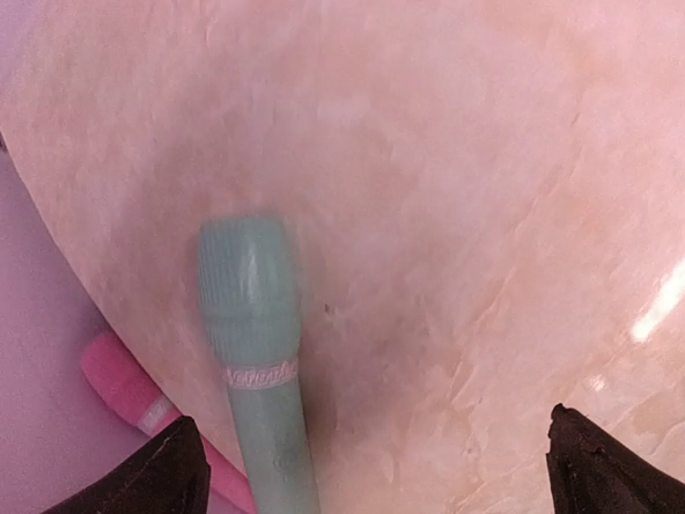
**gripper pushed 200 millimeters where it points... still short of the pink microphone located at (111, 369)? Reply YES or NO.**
NO

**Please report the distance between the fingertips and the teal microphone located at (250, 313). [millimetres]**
The Euclidean distance from the gripper fingertips to the teal microphone located at (250, 313) is 91 millimeters.

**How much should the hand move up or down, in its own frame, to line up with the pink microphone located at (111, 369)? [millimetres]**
The up/down offset of the pink microphone located at (111, 369) from the tool axis, in the gripper's own frame, is 86 millimeters down.

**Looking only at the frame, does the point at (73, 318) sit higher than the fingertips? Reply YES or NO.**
YES.

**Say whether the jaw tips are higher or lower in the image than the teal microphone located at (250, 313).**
The jaw tips are lower in the image.

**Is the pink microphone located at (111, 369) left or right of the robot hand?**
The pink microphone located at (111, 369) is positioned to the gripper's left.

